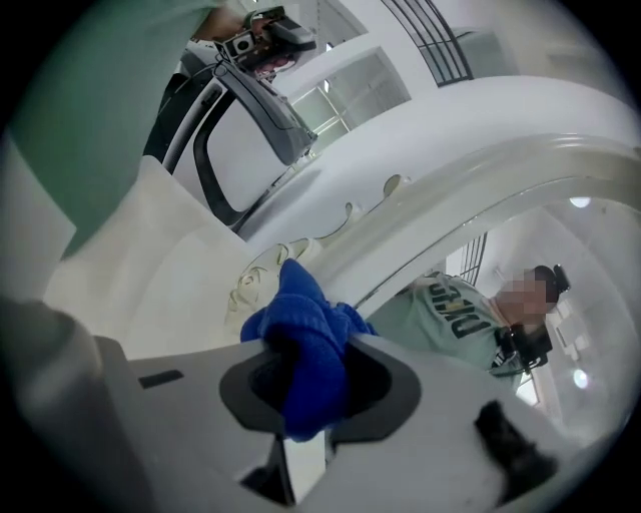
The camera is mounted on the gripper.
the blue cloth @ (x=306, y=341) depth estimate = 78 mm
Euclidean the surface at (x=218, y=168)–the blue cloth @ (x=306, y=341) = 577 mm
viewer distance to the surface at (x=218, y=168) = 402 mm
